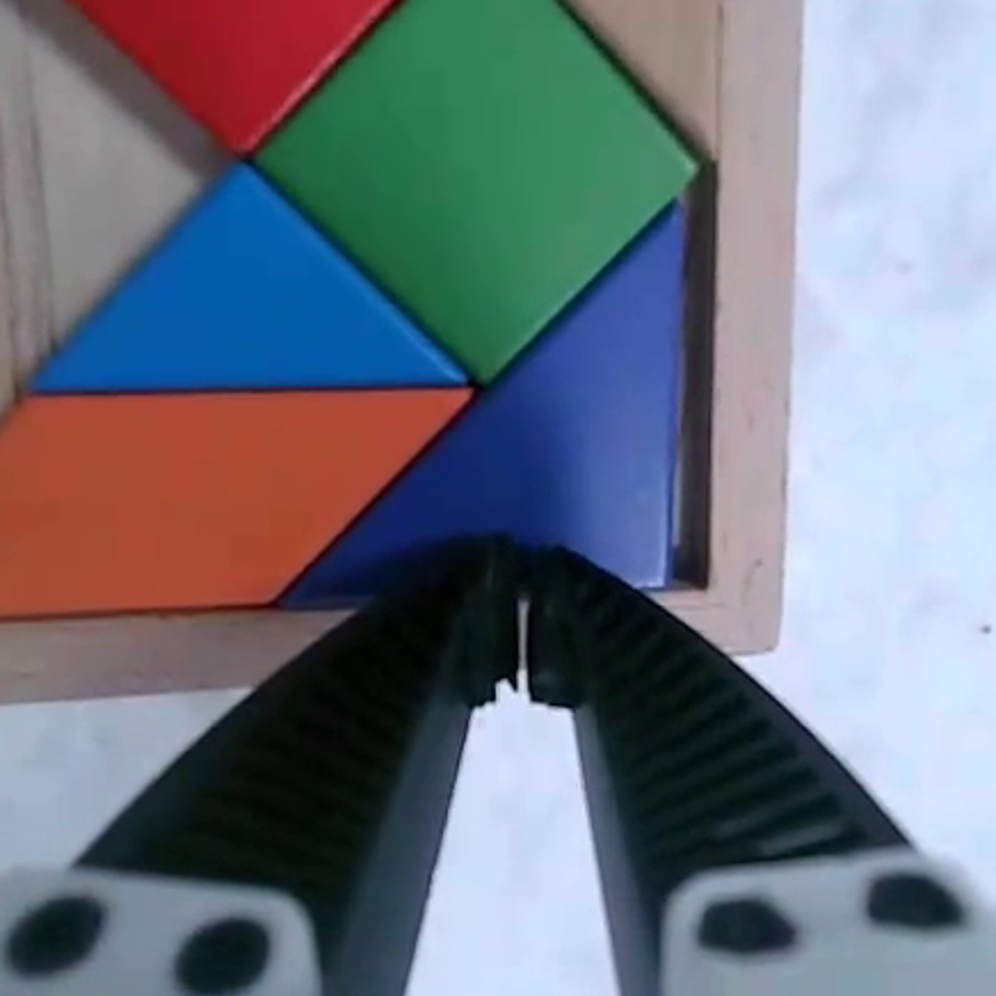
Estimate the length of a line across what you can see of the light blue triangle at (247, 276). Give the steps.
Physical size ≈ 2.3 cm
Opposite edges: (245, 167), (249, 386)
Size in pixels = √((249 − 245)² + (386 − 167)²) = 219 px
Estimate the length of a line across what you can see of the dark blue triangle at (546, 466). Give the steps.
Physical size ≈ 3.3 cm
Opposite edges: (477, 397), (666, 586)
Size in pixels = √((666 − 477)² + (586 − 397)²) = 267 px
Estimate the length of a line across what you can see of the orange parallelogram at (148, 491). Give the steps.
Physical size ≈ 2.5 cm
Opposite edges: (143, 395), (155, 609)
Size in pixels = √((155 − 143)² + (609 − 395)²) = 214 px
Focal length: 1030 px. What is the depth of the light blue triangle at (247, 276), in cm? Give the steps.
Depth = focal length × physical size ÷ size in pixels = 1030 × 2.3 ÷ 219 = 10.8 cm
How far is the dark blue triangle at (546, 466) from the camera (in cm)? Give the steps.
Depth = focal length × physical size ÷ size in pixels = 1030 × 3.3 ÷ 267 = 12.7 cm
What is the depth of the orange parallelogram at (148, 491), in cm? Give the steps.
Depth = focal length × physical size ÷ size in pixels = 1030 × 2.5 ÷ 214 = 12.0 cm
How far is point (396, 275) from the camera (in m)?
0.112
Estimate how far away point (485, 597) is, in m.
0.115
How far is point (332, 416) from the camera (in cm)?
11.6
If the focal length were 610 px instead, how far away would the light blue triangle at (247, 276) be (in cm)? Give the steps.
Depth = focal length × physical size ÷ size in pixels = 610 × 2.3 ÷ 219 = 6.4 cm
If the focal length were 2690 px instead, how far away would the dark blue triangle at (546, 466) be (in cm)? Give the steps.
Depth = focal length × physical size ÷ size in pixels = 2690 × 3.3 ÷ 267 = 33.2 cm
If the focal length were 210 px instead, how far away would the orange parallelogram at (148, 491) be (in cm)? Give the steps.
Depth = focal length × physical size ÷ size in pixels = 210 × 2.5 ÷ 214 = 2.5 cm
